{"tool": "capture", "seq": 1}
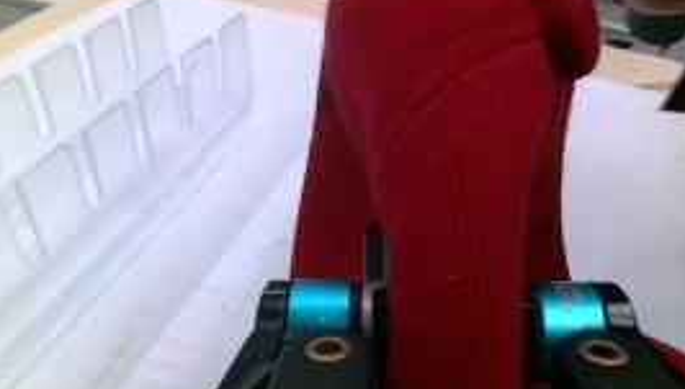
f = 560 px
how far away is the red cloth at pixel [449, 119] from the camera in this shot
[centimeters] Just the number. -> 8
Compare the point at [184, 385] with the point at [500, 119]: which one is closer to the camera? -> point at [500, 119]
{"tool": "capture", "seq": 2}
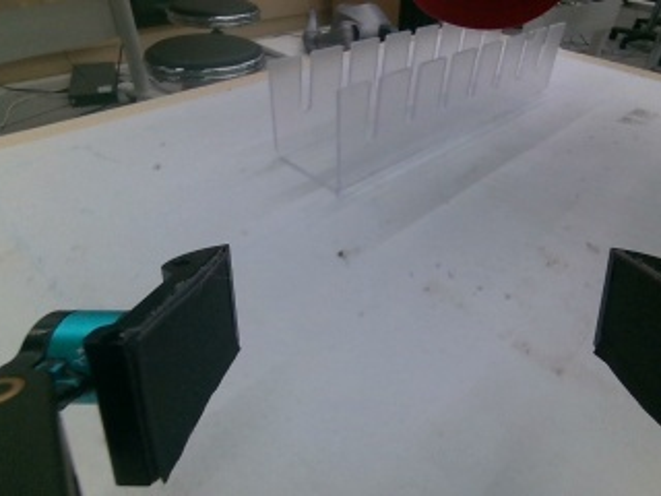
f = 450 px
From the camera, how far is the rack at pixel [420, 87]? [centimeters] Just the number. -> 30
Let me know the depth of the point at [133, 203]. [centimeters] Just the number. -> 28
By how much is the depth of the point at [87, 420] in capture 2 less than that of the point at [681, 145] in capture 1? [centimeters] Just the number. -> 21
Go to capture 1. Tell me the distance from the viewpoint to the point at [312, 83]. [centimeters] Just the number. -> 43
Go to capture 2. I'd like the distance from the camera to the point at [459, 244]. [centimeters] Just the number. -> 25
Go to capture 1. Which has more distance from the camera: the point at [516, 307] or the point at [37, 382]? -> point at [37, 382]
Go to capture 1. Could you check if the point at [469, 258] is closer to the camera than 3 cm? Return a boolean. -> False
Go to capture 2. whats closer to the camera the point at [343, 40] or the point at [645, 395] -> point at [645, 395]
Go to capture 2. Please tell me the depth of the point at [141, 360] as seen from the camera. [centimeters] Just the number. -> 7
